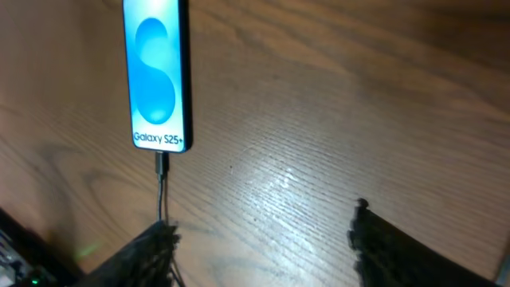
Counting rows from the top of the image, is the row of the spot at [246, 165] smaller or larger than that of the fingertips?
smaller
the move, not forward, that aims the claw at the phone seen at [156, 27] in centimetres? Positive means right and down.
(-9.1, -6.9)
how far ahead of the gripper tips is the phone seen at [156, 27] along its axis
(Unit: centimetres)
19.2
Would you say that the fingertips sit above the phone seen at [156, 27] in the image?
no
